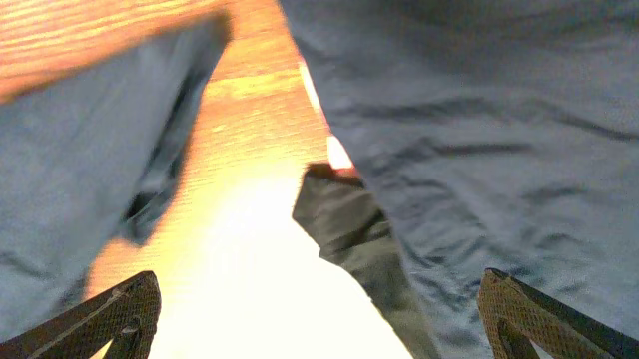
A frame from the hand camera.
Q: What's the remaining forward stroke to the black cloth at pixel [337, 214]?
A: Approx. 0.143 m.
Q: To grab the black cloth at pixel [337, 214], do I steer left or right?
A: Right.
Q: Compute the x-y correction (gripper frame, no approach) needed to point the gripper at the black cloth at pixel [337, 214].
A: Right: 0.015 m / down: 0.058 m.
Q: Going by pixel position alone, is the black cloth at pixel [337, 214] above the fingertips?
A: Yes.
